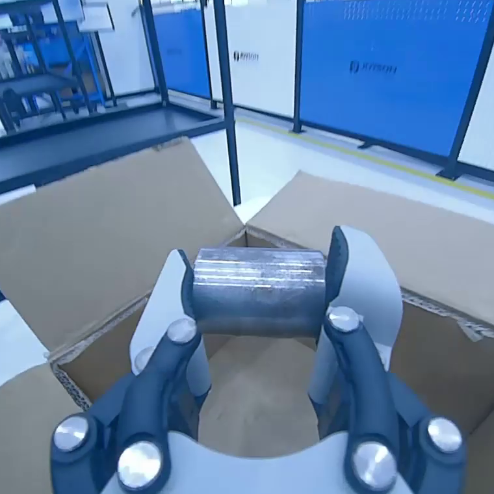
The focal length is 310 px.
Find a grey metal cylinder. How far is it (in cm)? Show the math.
Pixel: (259, 294)
Edges: (254, 336), (258, 247)
Size in pixels = sqrt((258 - 254)^2 + (336 - 247)^2) = 89 px
Actual size: about 3.3 cm
Depth = focal length * actual size / size in pixels = 310 * 3.3 / 89 = 11.5 cm
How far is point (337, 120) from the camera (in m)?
2.810
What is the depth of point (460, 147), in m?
2.178
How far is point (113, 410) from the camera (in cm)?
7.7
